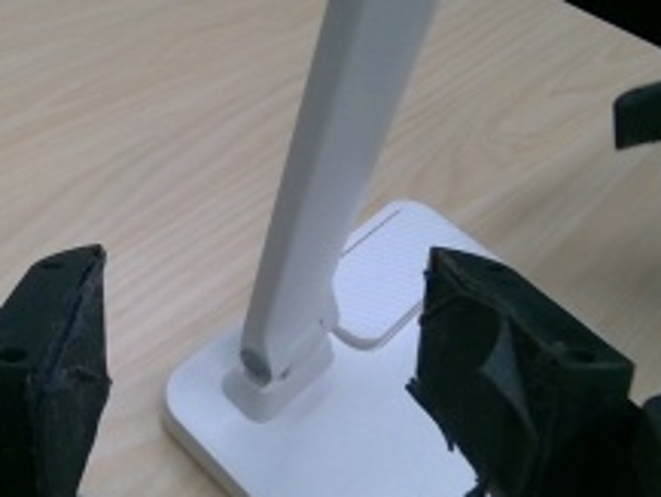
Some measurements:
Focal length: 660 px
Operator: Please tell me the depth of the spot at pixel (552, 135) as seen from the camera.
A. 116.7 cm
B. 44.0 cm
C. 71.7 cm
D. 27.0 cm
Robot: B
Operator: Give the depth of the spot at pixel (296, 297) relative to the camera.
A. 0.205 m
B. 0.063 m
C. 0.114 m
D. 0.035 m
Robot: A
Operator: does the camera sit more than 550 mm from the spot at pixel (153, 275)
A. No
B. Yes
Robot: A
